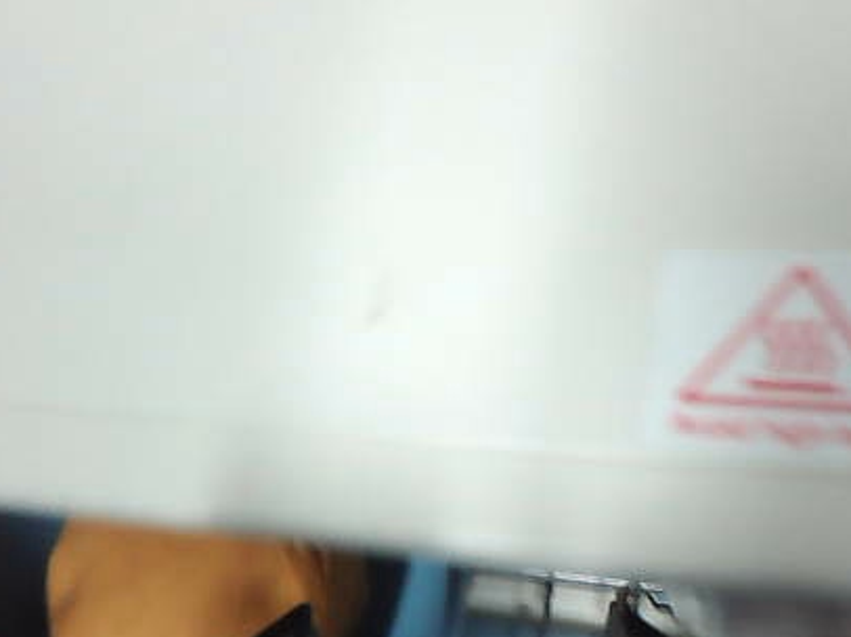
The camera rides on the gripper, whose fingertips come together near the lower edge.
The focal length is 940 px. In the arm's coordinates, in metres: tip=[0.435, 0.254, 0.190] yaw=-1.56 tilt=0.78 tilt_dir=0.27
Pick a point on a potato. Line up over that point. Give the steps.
Potato: pixel (172, 598)
Going straight down, the gripper lands at: (460, 630)
Offset right in the image ≈ -0.063 m
Offset up in the image ≈ 0.013 m
Image right, in the arm's axes = (cos(yaw), sin(yaw)) = (cos(-1.56), sin(-1.56)) = (0.011, -1.000)
Image up, in the arm's axes = (-sin(yaw), cos(yaw)) = (1.000, 0.011)
Move = offset right × image right + offset up × image up = -0.063 × (0.011, -1.000) + 0.013 × (1.000, 0.011) = (0.012, 0.063) m
Goal = tip + move = (0.435, 0.254) + (0.012, 0.063) = (0.447, 0.317) m
Distance to move = √(0.012² + 0.063²) = 0.064 m
Already lined up (within 0.02 m)? 0.064 ≥ 0.02, so no
